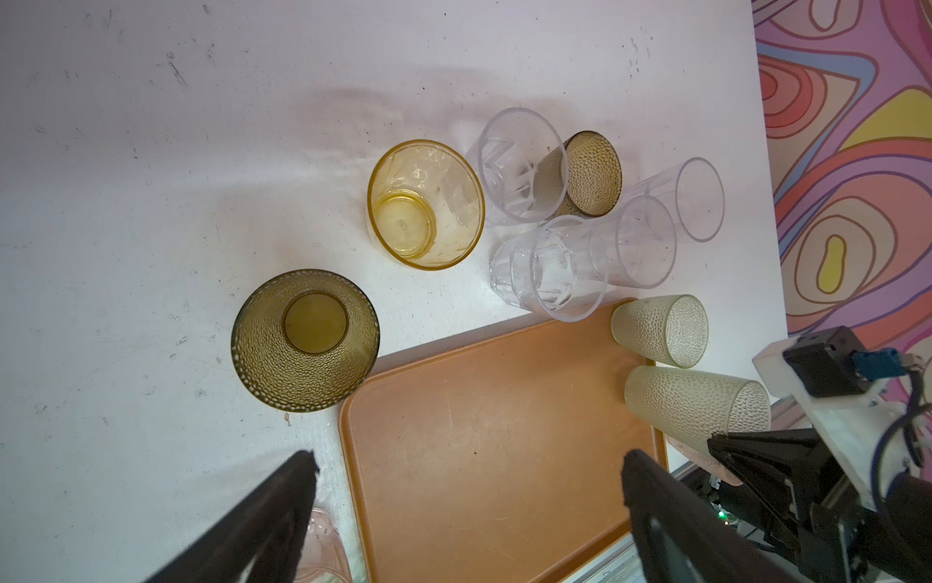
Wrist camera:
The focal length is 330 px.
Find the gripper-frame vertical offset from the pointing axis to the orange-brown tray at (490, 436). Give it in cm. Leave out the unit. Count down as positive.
19.2

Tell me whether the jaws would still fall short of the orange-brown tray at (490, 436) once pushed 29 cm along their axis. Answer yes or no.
No

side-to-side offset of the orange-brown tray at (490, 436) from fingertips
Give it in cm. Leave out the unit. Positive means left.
-2.5

